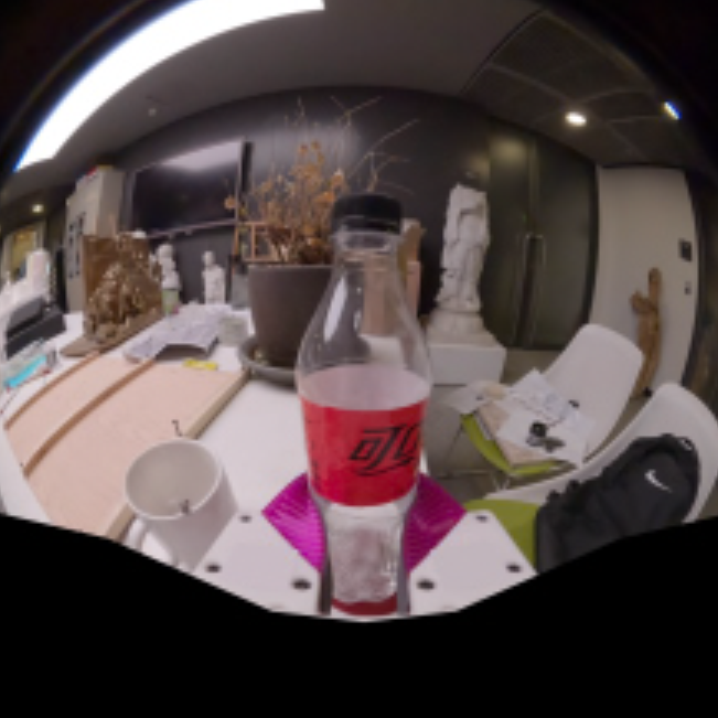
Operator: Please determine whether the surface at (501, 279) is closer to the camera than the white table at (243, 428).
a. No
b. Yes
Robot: a
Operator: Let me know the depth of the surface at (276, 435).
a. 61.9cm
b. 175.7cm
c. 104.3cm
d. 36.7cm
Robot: d
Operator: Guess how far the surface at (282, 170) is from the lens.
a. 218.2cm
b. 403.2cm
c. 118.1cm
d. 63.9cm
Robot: a
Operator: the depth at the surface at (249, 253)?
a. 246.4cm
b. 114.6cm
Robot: a
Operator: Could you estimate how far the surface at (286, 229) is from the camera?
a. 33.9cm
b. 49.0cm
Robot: b
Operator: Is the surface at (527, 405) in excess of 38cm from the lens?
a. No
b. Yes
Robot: b
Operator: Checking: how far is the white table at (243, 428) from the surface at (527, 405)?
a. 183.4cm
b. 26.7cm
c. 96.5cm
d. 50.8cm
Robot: c
